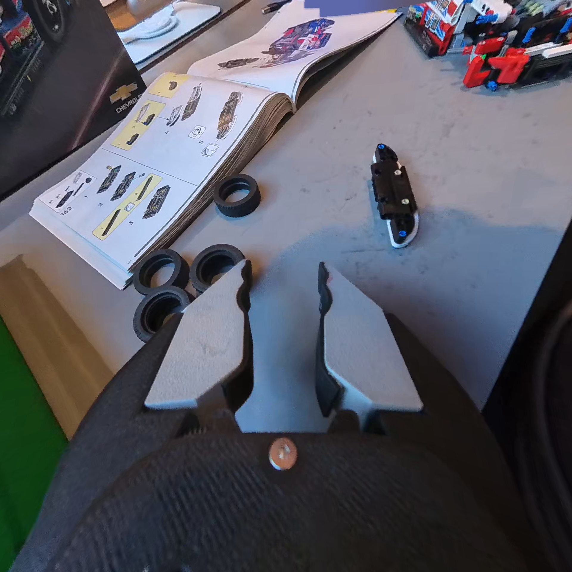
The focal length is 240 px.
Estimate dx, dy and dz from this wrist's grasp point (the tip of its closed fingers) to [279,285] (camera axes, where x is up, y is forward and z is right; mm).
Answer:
(-15, 33, -5)

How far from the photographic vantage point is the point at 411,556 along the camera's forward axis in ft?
0.125

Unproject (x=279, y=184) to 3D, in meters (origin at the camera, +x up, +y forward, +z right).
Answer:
(0.099, 0.234, -0.006)

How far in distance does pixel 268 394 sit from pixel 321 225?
137mm

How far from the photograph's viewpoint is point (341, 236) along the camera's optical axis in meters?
0.196

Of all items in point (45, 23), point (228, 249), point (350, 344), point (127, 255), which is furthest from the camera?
point (45, 23)

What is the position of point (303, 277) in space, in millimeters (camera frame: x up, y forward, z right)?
(7, 185, 14)

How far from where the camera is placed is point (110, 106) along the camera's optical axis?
322mm

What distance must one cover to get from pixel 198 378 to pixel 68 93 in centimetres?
41.4

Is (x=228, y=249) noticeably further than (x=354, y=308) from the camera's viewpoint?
Yes

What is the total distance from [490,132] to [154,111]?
0.361 meters

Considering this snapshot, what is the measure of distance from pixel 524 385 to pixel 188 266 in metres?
0.247

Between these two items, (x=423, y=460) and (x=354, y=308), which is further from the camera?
(x=354, y=308)

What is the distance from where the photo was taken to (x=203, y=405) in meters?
0.063

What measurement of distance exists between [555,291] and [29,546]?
10.03 inches

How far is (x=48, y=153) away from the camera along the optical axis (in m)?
0.303

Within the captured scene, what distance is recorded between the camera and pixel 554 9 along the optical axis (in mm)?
229

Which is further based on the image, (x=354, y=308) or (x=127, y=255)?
(x=127, y=255)

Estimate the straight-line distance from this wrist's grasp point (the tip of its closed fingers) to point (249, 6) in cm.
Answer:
59.8

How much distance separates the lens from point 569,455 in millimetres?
146

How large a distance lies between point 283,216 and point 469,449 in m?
0.195

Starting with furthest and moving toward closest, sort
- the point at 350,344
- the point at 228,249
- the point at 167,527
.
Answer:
the point at 228,249
the point at 350,344
the point at 167,527

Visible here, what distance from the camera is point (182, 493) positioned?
0.044 m

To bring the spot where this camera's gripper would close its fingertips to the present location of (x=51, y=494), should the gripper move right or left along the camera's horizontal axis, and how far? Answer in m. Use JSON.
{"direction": "left", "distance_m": 0.046}

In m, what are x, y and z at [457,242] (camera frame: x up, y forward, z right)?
(0.032, 0.178, 0.127)

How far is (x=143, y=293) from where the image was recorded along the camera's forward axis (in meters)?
0.184

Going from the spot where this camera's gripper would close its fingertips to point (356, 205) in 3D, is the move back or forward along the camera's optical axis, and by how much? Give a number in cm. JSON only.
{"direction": "forward", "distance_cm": 5.5}
